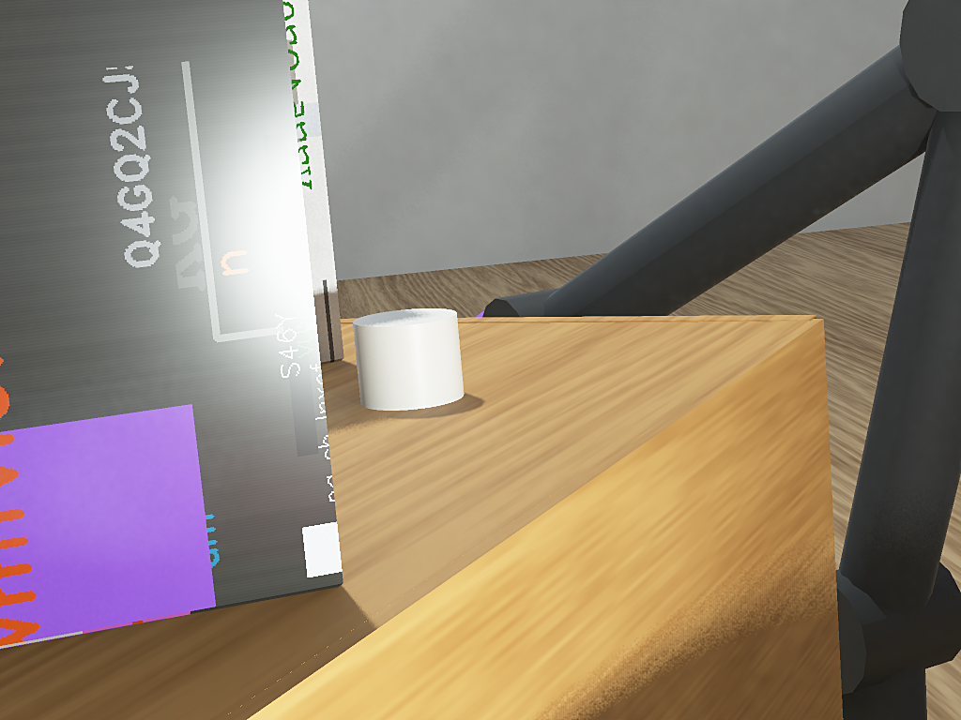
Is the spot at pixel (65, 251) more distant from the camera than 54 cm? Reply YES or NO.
NO
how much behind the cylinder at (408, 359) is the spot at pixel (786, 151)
31.0 cm
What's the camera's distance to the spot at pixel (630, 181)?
331.9 cm
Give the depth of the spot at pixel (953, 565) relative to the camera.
127.4 cm
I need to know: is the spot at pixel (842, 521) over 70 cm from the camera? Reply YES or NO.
YES
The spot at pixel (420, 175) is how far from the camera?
325.8 cm
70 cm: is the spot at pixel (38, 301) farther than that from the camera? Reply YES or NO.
NO
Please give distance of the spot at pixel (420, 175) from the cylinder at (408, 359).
282.7 cm
